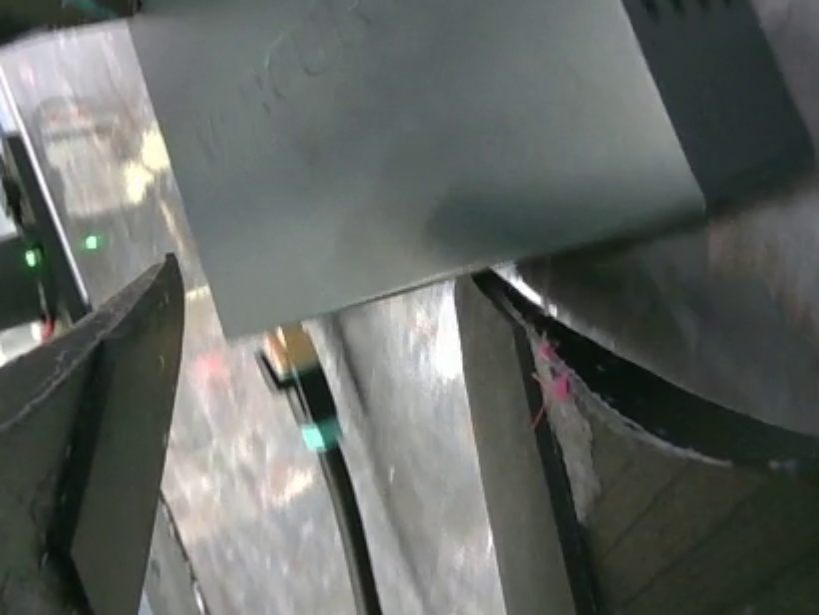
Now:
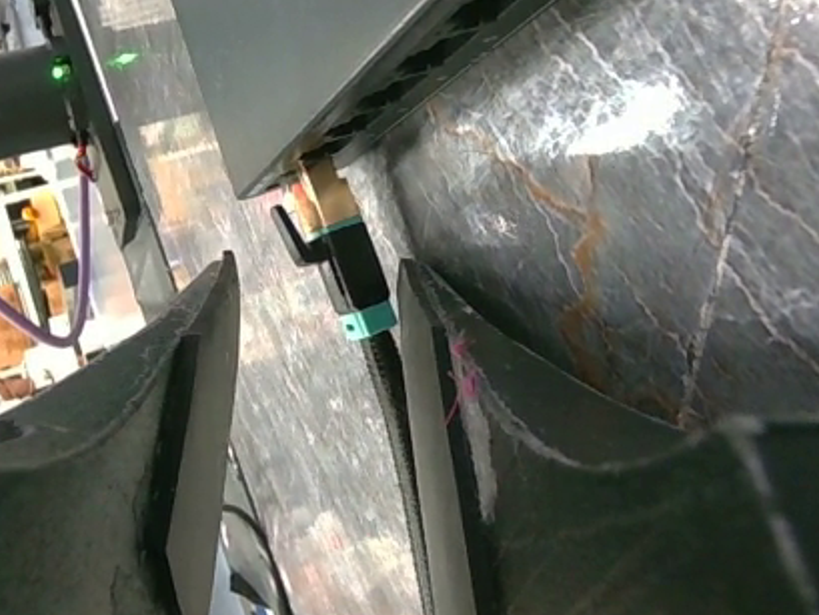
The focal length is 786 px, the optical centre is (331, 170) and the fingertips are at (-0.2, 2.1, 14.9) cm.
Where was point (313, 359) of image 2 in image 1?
[284, 497]
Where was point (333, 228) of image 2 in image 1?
[299, 367]
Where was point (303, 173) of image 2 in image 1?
[279, 327]
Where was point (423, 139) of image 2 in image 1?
[370, 315]
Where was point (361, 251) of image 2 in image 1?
[320, 387]
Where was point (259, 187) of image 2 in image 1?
[246, 335]
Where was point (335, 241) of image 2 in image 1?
[300, 375]
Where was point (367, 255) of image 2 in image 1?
[325, 391]
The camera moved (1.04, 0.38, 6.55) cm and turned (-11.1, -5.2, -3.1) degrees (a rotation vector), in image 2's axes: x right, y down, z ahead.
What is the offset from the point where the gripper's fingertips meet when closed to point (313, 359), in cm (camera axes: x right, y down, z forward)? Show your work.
In image 1: (284, 497)
Lens distortion: small
With the camera's turn undone = (284, 497) rotated by (11.1, 5.2, 3.1) degrees = (344, 328)
Parallax in x = 344 - 313 = 31 px
Pixels from centre = 344 - 331 = 13 px
Depth = (focal length × move right - pixels from centre × move ahead) / parallax = (786 × 1.04 - 13 × 6.55) / 31 = (817.44 - 85.15) / 31 = 732.29 / 31 = 23.6 cm
Right of the camera = (x - centre x) × depth / focal length = (313 - 331) × 23.6 / 786 = -0.5 cm
Down from the camera = (y - centre y) × depth / focal length = (359 - 170) × 23.6 / 786 = 5.7 cm
Offset = (right, down, depth) - fingertips = (-0.5, 5.7, 23.6) - (-0.2, 2.1, 14.9) = (-0.3, 3.6, 8.7) cm
If I closed now, would that point be between the fingertips? no
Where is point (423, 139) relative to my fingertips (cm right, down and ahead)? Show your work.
In image 1: (370, 315)
Lens distortion: small
With the camera's turn undone = (370, 315) rotated by (11.1, 5.2, 3.1) degrees = (437, 165)
Parallax in y = 165 - 139 = 26 px
Pixels from centre = 165 - 170 = -5 px
Depth = (focal length × move down - pixels from centre × move ahead) / parallax = (786 × 0.38 - (-5) × 6.55) / 26 = (298.68 - (-32.75)) / 26 = 331.43 / 26 = 12.7 cm
Right of the camera = (x - centre x) × depth / focal length = (423 - 331) × 12.7 / 786 = 1.5 cm
Down from the camera = (y - centre y) × depth / focal length = (139 - 170) × 12.7 / 786 = -0.5 cm
Offset = (right, down, depth) - fingertips = (1.5, -0.5, 12.7) - (-0.2, 2.1, 14.9) = (1.7, -2.6, -2.2) cm
If I closed now, would that point be between the fingertips? no
